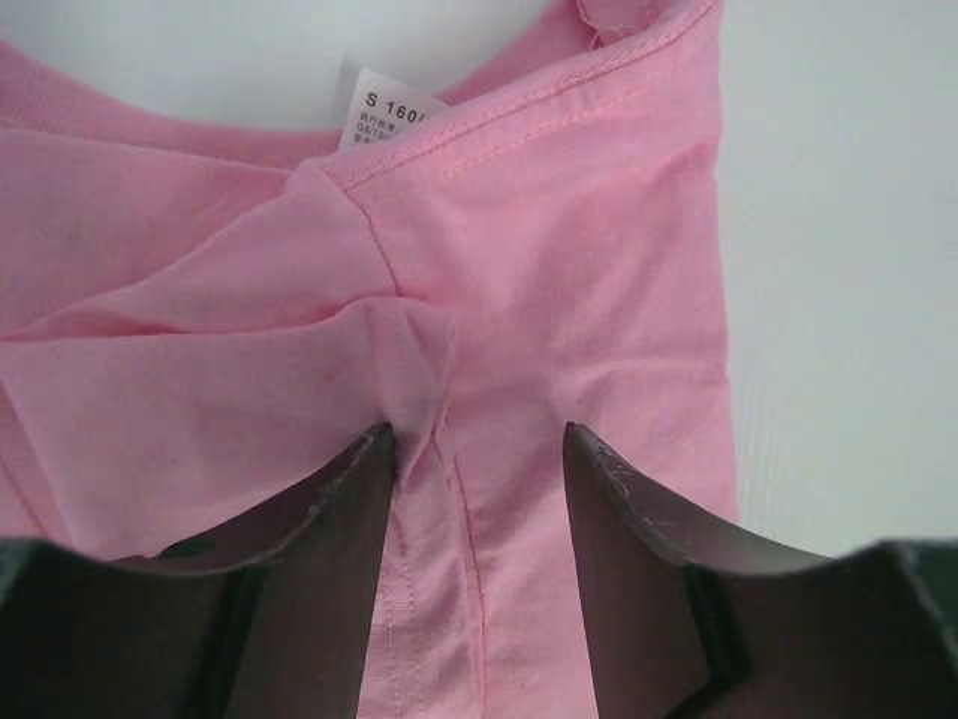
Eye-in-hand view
Input: How should the gripper move laterally to back off from the pink fabric at (228, 298): to the right or to the left?
Output: right
Input: In the photo, is the white label at (386, 105) right or left of the pink fabric at (228, 298)?
Output: right
Input: In the image, is the pink fabric at (228, 298) down or up with respect to the white label at (386, 105)?
Output: down
